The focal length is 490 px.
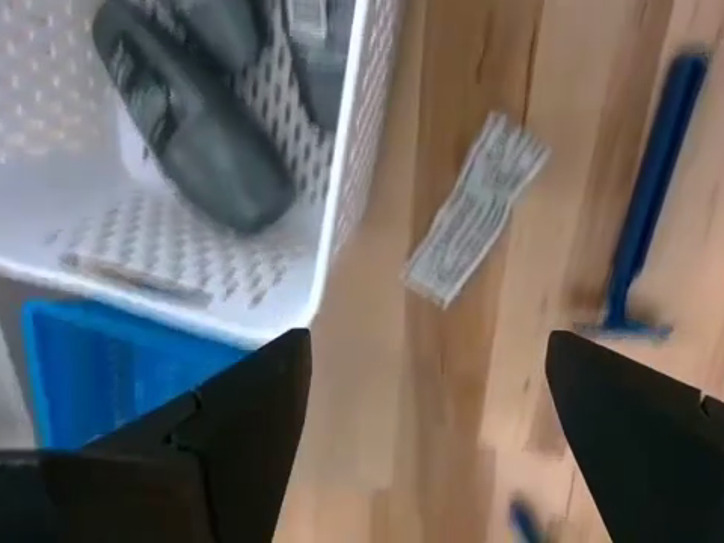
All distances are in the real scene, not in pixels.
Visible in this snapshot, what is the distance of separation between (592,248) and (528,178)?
4.2cm

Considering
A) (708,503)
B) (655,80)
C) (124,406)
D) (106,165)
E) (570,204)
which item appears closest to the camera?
(708,503)

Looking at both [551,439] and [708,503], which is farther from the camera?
[551,439]

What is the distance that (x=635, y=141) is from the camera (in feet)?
0.596

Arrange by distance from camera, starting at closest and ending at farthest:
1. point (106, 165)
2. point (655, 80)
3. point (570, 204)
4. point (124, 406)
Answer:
point (655, 80) → point (570, 204) → point (106, 165) → point (124, 406)

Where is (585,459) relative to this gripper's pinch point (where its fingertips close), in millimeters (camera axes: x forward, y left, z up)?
(-21, -26, -15)

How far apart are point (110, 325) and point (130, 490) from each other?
0.187m

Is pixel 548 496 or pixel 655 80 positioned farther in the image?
pixel 548 496

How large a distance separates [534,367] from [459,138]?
11.2 centimetres

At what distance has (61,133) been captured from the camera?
0.212 metres

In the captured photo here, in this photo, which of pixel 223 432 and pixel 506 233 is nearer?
pixel 223 432

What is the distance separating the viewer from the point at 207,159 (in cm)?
18.8

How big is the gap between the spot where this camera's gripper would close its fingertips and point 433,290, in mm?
120

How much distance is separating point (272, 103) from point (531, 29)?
0.356ft

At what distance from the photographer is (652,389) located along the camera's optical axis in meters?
0.074

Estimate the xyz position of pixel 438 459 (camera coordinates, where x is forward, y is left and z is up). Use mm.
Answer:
(263, -42, -102)

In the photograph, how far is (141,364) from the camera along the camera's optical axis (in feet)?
0.969

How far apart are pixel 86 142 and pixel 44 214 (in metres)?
0.049

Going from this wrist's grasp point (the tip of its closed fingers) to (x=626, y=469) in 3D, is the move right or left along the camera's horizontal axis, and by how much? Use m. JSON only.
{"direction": "right", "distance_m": 0.027}

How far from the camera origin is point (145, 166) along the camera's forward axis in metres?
0.235

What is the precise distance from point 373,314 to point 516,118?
0.366ft

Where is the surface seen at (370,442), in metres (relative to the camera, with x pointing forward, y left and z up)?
(0.272, -0.005, -0.096)

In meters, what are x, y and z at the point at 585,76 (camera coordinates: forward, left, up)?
(0.179, -0.084, 0.074)

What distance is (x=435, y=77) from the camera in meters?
0.195

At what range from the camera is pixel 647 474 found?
7.0 centimetres

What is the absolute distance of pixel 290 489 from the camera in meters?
0.303

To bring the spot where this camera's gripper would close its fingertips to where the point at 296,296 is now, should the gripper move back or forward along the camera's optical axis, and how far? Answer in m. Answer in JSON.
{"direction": "forward", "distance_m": 0.056}
